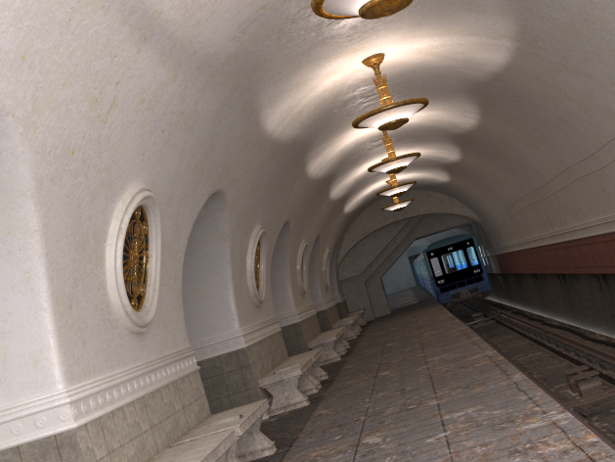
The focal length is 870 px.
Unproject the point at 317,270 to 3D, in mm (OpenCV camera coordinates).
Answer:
(269, 1068, 23443)

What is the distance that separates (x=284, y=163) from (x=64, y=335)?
7.63 metres

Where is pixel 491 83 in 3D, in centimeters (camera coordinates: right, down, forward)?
(267, -214, 1247)

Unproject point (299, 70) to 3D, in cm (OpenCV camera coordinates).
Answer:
(-9, -182, 986)

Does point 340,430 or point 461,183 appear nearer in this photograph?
point 340,430

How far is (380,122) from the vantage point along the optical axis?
35.0ft

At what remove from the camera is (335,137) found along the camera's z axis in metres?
14.8

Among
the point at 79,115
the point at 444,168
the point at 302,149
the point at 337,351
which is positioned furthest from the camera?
the point at 444,168

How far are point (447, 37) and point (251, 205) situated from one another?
3.67 m

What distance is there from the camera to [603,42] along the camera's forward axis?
28.9 feet

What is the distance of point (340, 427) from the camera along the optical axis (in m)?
8.82

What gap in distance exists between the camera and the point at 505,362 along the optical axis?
9.81 m

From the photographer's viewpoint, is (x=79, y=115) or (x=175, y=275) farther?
(x=175, y=275)

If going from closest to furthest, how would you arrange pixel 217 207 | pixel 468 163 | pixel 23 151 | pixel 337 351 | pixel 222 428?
pixel 23 151, pixel 222 428, pixel 217 207, pixel 337 351, pixel 468 163

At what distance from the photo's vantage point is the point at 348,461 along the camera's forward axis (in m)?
6.95

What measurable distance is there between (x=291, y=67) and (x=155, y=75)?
3.10 meters

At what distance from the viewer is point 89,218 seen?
20.7 feet

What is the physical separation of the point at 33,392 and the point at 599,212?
1039cm

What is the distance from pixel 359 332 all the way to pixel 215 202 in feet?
49.4

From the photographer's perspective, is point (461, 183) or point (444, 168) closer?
point (444, 168)

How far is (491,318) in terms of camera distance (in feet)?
98.3

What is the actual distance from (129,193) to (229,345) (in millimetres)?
4938

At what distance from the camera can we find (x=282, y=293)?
17573mm
